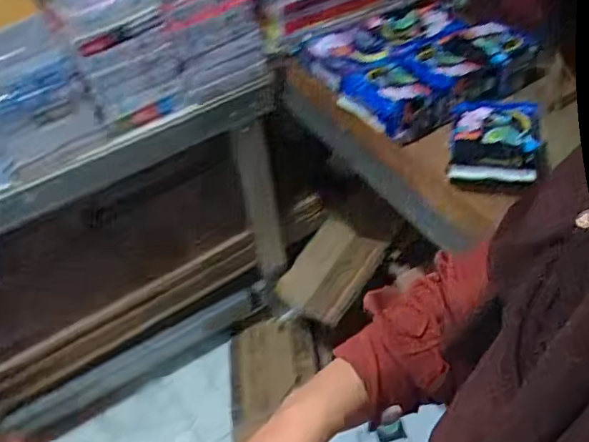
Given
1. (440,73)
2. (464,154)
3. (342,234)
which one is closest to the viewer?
(464,154)

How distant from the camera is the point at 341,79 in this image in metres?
0.998

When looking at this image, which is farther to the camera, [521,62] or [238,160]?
[238,160]

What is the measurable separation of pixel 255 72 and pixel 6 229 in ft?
1.827

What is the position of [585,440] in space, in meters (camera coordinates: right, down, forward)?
(0.124, 0.094, 0.240)

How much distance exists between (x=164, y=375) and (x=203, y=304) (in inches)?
9.41

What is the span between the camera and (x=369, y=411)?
449mm

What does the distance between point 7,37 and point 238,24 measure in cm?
41.1

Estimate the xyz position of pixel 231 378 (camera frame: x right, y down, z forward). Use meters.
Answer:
(-0.175, 0.436, 1.554)

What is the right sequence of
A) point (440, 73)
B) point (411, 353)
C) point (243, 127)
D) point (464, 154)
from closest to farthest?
point (411, 353) → point (464, 154) → point (440, 73) → point (243, 127)

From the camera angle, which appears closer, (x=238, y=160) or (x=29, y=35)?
(x=29, y=35)

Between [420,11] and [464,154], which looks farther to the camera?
[420,11]

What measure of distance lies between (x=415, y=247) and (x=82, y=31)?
2.533 ft

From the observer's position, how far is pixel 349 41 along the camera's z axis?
1101 mm

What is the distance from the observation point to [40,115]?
0.941m

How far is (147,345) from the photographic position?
1474 mm

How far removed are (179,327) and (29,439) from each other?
44.4 cm

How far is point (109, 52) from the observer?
38.01 inches

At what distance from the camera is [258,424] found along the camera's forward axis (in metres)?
1.530

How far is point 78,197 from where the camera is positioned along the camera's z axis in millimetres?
1079

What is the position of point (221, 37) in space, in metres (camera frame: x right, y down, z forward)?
(-0.138, -0.349, 1.069)

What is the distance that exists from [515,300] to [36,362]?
4.231 feet

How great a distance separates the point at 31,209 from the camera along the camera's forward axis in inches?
40.14
